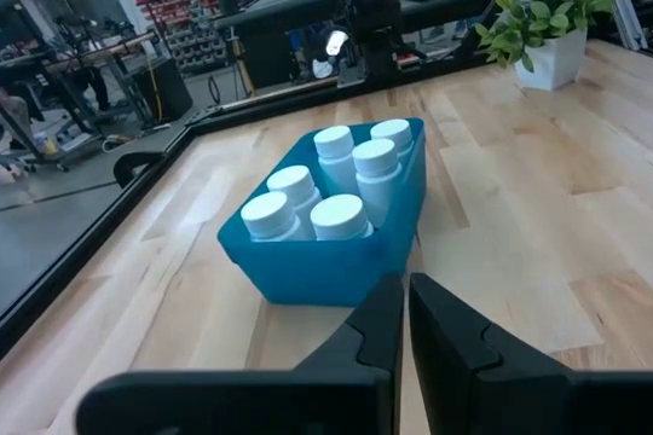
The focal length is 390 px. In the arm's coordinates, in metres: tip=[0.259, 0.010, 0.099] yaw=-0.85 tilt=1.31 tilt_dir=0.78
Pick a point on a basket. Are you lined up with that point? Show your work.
Basket: at (330, 261)
Spot straight below the gripper: below the picture
Error right in the picture ≈ -0.055 m
Error up in the picture ≈ 0.115 m
Picture right, in the arm's axes = (cos(yaw), sin(yaw)) = (cos(-0.85), sin(-0.85)) = (0.660, -0.751)
Picture up, in the arm's axes = (-sin(yaw), cos(yaw)) = (0.751, 0.660)
Move = error right * picture right + error up * picture up = -0.055 * (0.660, -0.751) + 0.115 * (0.751, 0.660) = (0.050, 0.117) m
New position = tip + move = (0.259, 0.010) + (0.050, 0.117) = (0.309, 0.127) m
Distance to move = sqrt(0.050^2 + 0.117^2) = 0.127 m
Lined up (within 0.02 m)? 0.127 >= 0.02, so no
